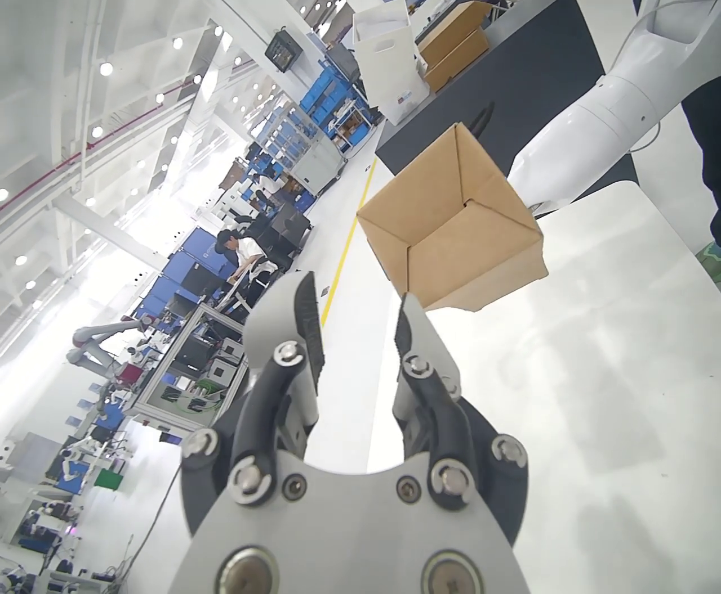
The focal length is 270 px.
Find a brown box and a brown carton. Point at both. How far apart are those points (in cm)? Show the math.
Brown box: at (449, 232), depth ≈ 16.4 cm
Brown carton: at (466, 17), depth ≈ 76.4 cm
Gap in the image plane ≈ 88.9 cm
Depth gap = 76.4 - 16.4 = 60.0 cm
Total distance = √(gap in the image plane² + depth gap²) = √(88.9² + 60.0²) = 107.3 cm
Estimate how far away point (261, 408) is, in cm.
7.3
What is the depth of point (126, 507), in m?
3.865
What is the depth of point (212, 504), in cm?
5.8
